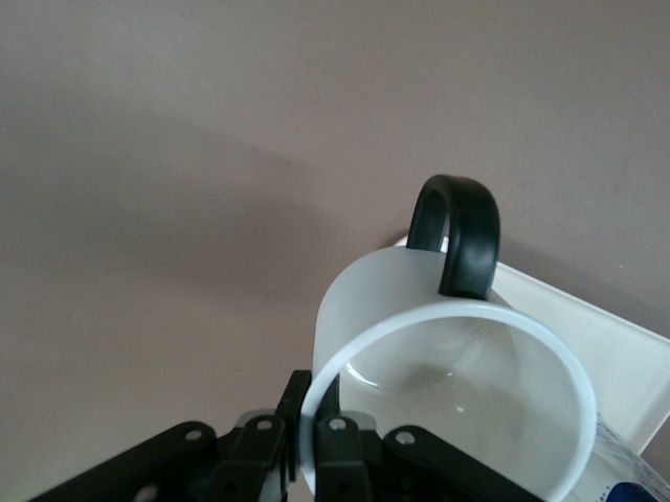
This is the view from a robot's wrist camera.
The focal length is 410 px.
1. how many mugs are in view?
There is one mug.
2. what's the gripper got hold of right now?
the rim of a white mug
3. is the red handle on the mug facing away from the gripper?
the handle is black, not red
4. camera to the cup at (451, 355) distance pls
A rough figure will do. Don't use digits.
twenty centimetres
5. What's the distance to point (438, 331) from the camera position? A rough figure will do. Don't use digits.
twenty centimetres
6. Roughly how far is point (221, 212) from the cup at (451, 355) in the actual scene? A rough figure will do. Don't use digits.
twenty-three centimetres
